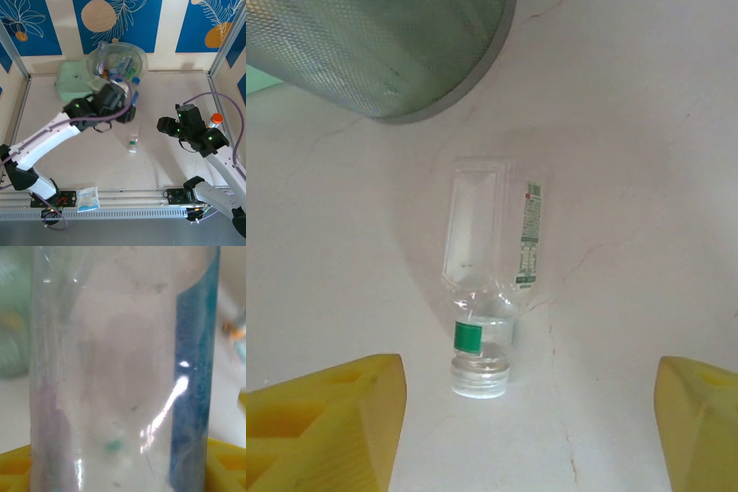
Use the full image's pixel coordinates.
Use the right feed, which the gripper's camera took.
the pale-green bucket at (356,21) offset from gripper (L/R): 11.1 centimetres left
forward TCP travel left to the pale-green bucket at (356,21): 24.2 centimetres
